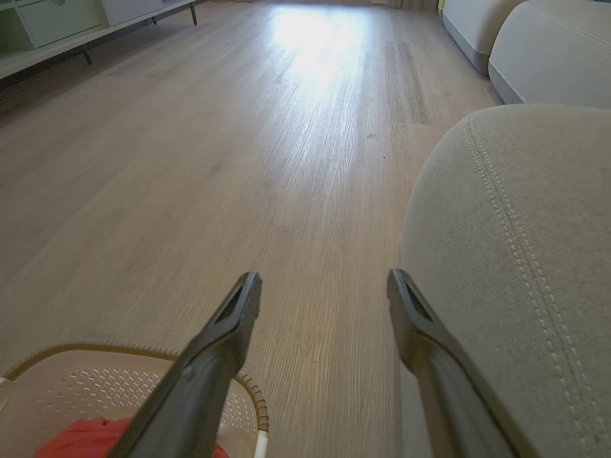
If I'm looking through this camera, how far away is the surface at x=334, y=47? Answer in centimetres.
Approximately 176.4 centimetres.
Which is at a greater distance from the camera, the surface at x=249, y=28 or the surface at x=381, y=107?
It's the surface at x=249, y=28.
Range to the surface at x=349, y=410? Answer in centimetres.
Approximately 44.2 centimetres.
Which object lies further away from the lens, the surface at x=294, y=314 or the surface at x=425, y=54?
I think the surface at x=425, y=54.
